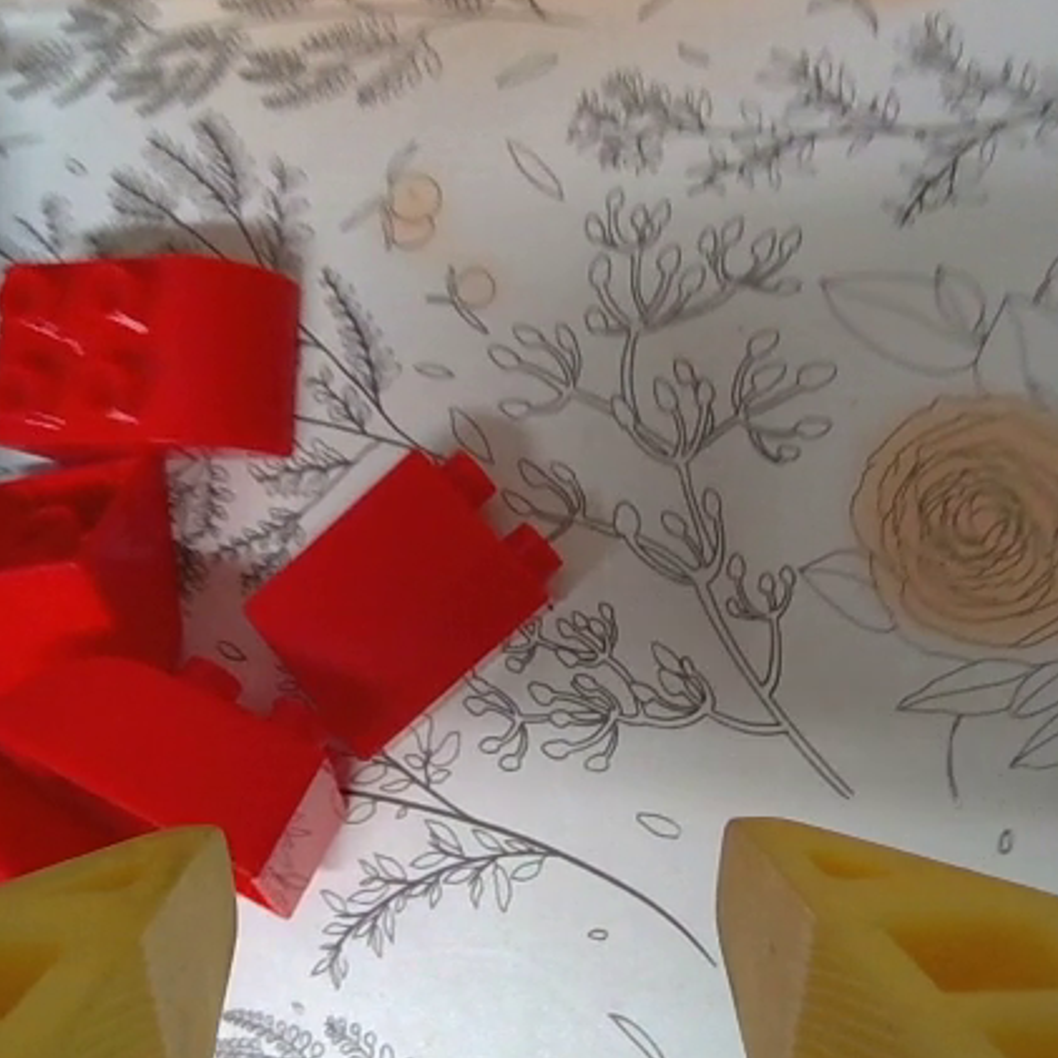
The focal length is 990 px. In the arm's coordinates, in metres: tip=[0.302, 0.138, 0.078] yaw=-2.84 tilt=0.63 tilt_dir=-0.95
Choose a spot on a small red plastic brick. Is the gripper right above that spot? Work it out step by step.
Small red plastic brick: pixel (164, 350)
Where the gripper would land: (563, 778)
Offset right in the image ≈ -0.060 m
Offset up in the image ≈ 0.070 m
Image right, in the arm's axes = (cos(yaw), sin(yaw)) = (cos(-2.84), sin(-2.84)) = (-0.955, -0.297)
Image up, in the arm's axes = (-sin(yaw), cos(yaw)) = (0.297, -0.955)
Move = offset right × image right + offset up × image up = -0.060 × (-0.955, -0.297) + 0.070 × (0.297, -0.955) = (0.078, -0.049) m
Target = tip + move = (0.302, 0.138) + (0.078, -0.049) = (0.380, 0.089) m
Length of the move = √(0.078² + (-0.049)²) = 0.092 m
Lined up (within 0.02 m)? 0.092 ≥ 0.02, so no
